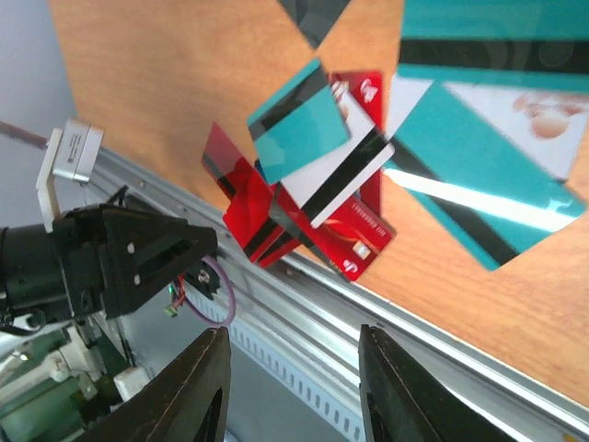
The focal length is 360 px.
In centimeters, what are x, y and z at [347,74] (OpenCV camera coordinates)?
(3.1, -8.0, 20.1)

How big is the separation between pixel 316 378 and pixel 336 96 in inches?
9.68

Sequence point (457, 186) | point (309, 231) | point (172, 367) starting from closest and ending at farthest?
point (172, 367) < point (457, 186) < point (309, 231)

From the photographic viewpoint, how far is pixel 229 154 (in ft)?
1.00

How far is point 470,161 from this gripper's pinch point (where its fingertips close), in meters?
0.13

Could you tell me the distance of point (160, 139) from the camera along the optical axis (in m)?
0.39

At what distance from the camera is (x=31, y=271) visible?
0.23m

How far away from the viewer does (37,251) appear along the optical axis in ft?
0.76

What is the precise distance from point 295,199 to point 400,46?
0.408 feet

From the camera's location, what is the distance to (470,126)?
0.543 ft

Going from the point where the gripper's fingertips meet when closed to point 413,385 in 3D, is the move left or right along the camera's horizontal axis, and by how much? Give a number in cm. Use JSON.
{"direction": "right", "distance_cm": 2.1}

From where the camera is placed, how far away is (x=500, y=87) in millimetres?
152

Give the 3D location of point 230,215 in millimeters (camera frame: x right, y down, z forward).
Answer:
(-57, -2, 337)

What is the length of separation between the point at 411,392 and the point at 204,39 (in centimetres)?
28.6

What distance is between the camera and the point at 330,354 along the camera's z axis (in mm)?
303

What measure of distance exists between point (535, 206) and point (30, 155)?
26.84 inches

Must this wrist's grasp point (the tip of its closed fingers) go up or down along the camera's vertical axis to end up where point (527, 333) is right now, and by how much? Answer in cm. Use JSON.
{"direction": "down", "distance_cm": 2.5}

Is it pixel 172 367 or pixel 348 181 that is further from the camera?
pixel 348 181

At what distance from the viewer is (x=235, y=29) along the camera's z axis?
0.25m

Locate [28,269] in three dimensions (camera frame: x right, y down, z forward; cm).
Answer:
(-16.9, 3.3, 23.0)

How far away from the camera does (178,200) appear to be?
0.41 m

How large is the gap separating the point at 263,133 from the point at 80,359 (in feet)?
4.38

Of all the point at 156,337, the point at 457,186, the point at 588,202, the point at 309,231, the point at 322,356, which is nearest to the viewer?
the point at 588,202

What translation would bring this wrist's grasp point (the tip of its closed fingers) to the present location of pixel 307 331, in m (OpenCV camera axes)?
(0.013, 0.064, 0.221)

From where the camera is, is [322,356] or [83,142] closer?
[83,142]

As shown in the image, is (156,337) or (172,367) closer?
(172,367)

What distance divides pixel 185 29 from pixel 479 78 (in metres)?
0.23
